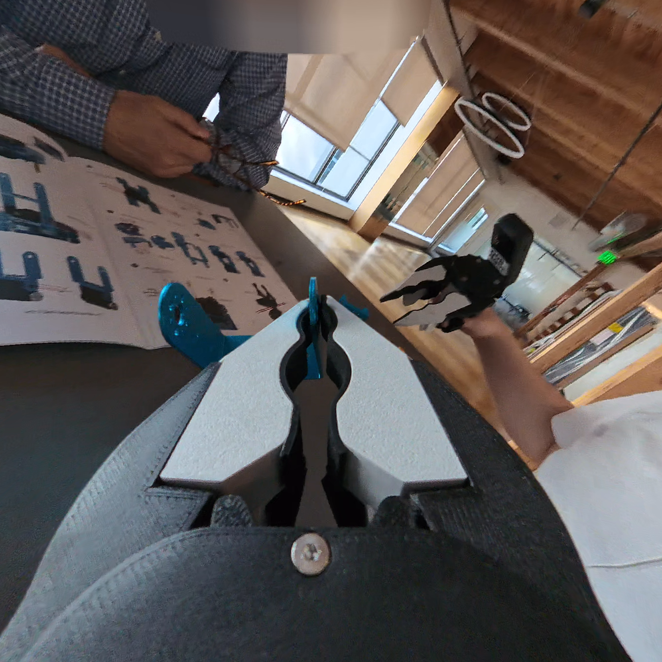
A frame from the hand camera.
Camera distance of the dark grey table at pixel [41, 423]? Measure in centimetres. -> around 15.9 cm
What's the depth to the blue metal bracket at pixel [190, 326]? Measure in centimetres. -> around 13.6 cm
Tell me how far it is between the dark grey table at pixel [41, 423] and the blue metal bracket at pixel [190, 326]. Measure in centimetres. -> around 10.4 cm
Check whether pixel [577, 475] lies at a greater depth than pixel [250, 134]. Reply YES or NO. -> NO
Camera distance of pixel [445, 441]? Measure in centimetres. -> around 7.3 cm
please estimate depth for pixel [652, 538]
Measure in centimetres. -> around 23.9 cm
